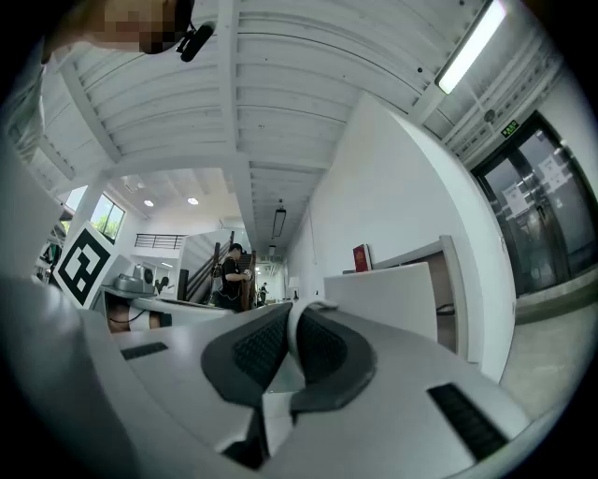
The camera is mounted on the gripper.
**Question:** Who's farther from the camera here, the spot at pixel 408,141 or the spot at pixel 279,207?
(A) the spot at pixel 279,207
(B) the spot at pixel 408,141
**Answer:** A

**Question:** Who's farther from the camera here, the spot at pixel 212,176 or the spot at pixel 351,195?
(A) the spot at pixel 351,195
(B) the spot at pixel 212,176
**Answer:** B

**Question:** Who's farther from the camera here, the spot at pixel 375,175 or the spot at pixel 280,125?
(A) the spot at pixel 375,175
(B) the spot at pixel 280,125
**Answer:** B

